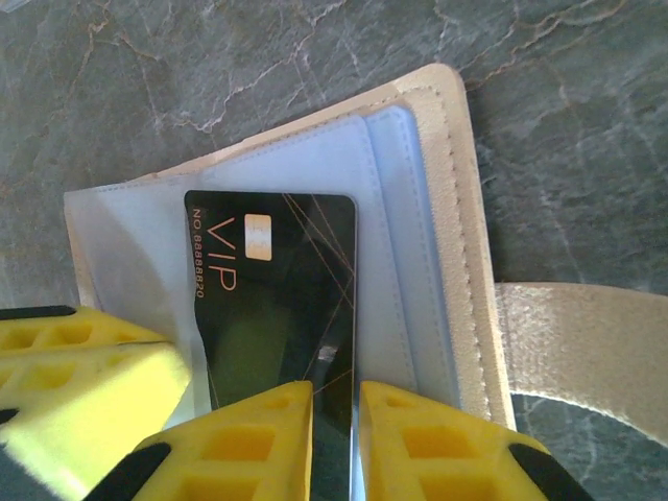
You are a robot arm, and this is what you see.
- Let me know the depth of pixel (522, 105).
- ~2.9 inches.
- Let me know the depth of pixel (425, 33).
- ~3.2 inches.
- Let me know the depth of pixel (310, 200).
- ~3.6 inches.
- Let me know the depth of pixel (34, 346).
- ~4.1 inches.
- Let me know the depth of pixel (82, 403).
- ~3.5 inches.
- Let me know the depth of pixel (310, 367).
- ~3.8 inches.
